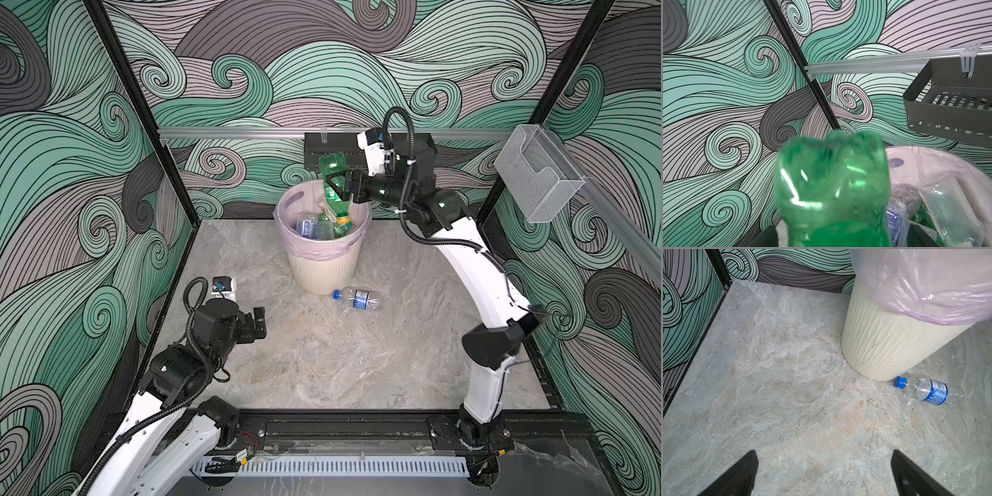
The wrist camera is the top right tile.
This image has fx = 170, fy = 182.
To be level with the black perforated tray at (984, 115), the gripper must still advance 12.7 cm.
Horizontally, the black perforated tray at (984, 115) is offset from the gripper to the right.
